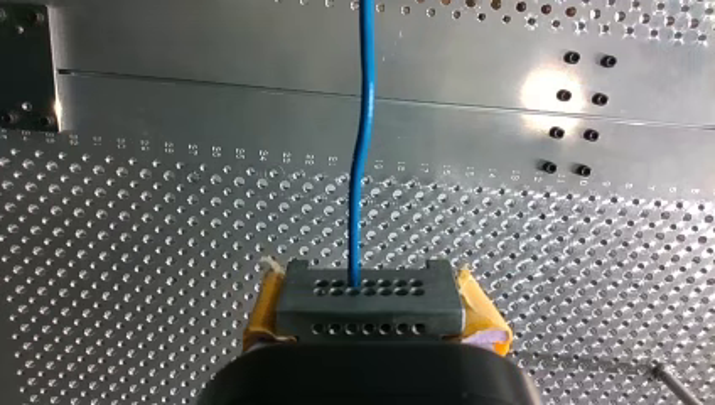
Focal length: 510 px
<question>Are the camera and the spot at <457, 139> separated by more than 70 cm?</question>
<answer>No.</answer>
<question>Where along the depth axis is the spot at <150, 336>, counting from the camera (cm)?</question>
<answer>49.4</answer>
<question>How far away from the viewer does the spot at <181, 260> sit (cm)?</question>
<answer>46.6</answer>
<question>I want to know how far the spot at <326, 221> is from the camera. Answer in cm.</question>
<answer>45.6</answer>
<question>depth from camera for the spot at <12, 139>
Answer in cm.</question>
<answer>43.1</answer>
